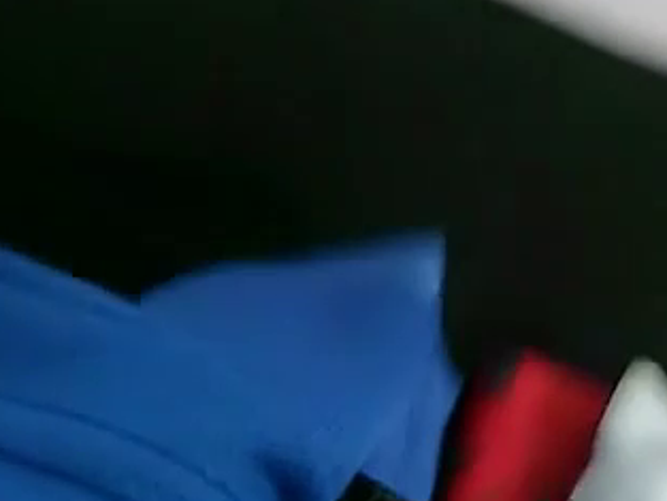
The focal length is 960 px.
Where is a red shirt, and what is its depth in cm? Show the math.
Pixel: (516, 444)
Edges: (457, 433), (573, 487)
Apparent span = √((573 − 457)² + (487 − 433)²) = 128 px
True span ≈ 3.1 cm
Distance = focal length × true span / apparent span = 960 × 3.1 / 128 = 23.2 cm
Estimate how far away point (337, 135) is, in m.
0.272
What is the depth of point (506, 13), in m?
0.296
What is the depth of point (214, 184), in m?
0.259
